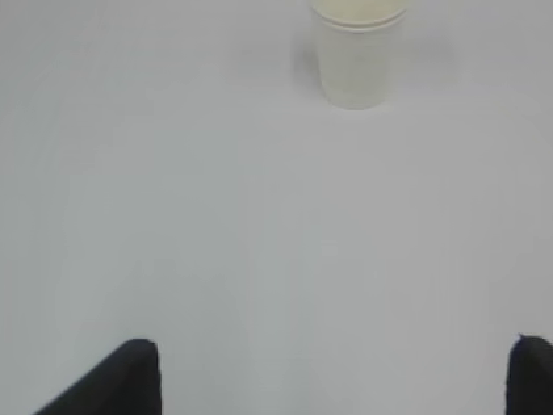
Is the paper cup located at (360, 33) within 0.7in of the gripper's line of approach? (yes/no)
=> no
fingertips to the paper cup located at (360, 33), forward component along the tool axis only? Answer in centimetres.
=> 35.5cm.
